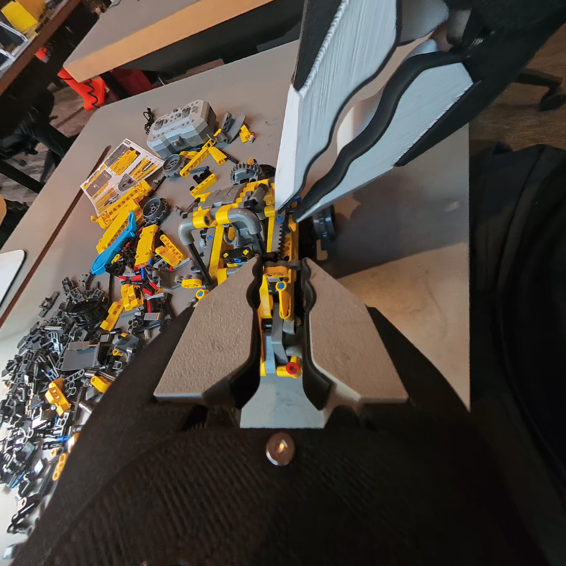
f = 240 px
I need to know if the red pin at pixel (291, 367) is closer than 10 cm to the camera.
Nope.
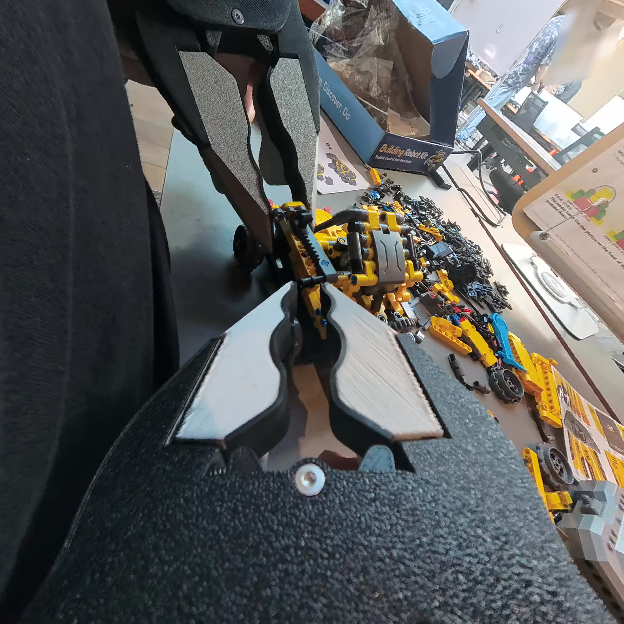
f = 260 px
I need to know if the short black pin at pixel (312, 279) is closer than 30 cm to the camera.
Yep.
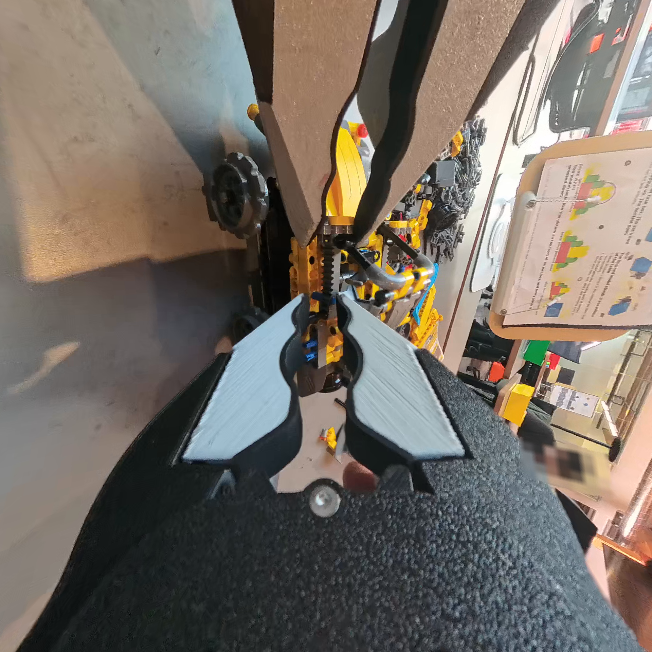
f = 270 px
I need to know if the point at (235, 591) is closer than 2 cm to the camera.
Nope.
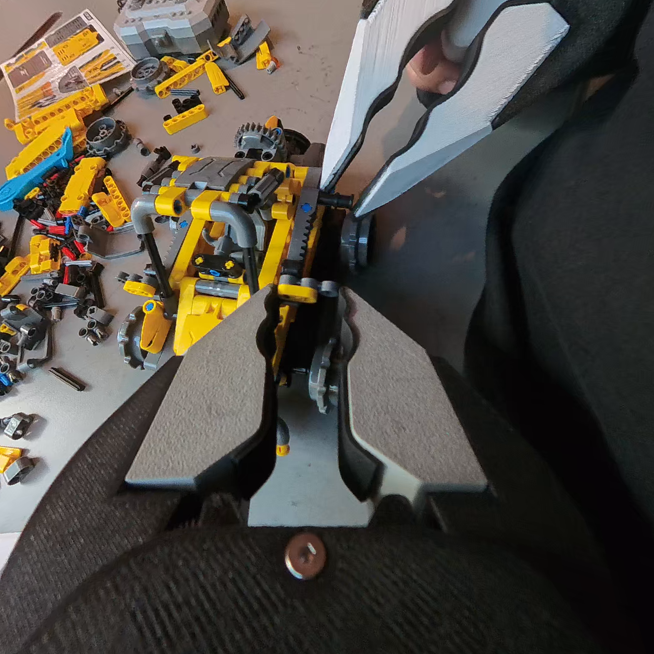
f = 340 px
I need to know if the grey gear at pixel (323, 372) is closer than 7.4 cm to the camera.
Nope.
